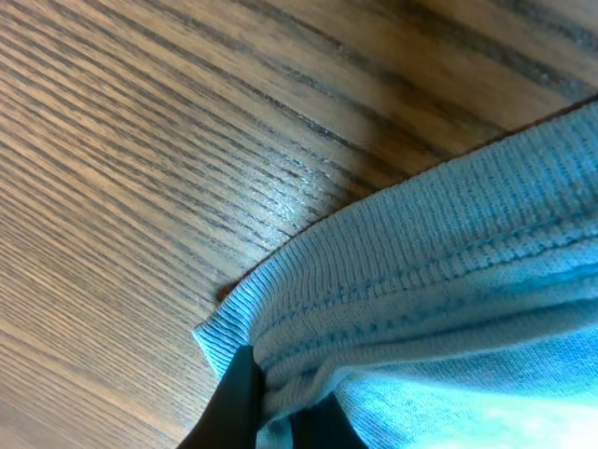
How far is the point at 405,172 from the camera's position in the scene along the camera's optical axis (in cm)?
6.6

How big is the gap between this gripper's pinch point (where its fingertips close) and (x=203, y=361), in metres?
0.031

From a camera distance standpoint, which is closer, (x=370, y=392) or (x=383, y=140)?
(x=383, y=140)

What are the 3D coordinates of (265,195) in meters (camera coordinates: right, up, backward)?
(-0.006, 0.006, -0.078)

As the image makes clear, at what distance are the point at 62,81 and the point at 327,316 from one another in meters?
0.069

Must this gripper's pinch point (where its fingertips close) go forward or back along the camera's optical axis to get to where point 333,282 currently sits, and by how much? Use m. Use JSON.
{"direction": "back", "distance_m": 0.020}

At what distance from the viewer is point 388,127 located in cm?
6.4

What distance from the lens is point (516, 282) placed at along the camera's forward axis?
2.52 inches

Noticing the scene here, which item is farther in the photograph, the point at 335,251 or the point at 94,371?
the point at 94,371

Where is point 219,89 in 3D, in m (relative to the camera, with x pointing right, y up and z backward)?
(-0.014, 0.023, -0.069)

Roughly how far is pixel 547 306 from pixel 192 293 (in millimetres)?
75

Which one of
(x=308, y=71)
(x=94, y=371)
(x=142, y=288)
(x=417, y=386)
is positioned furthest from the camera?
(x=94, y=371)

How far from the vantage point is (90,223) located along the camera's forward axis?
3.88 inches

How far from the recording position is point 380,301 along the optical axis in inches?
2.84

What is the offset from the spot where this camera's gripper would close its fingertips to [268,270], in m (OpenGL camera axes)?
(-0.001, 0.024, 0.009)

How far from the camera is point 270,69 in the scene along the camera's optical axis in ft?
0.212

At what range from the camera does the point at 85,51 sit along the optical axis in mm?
73

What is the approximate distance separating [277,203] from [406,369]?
0.041 m

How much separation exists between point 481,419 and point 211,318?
66 millimetres

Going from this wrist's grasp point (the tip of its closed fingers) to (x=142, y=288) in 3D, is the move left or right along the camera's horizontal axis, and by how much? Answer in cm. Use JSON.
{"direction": "left", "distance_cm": 3.6}

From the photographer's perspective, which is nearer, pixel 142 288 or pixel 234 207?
pixel 234 207

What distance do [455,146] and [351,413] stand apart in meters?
0.069

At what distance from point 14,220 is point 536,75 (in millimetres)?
124

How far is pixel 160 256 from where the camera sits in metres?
0.097

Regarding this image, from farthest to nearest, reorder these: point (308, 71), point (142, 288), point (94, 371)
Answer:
point (94, 371), point (142, 288), point (308, 71)

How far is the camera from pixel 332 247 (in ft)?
0.246

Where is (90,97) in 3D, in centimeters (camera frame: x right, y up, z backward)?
(-4.2, 2.5, -7.8)
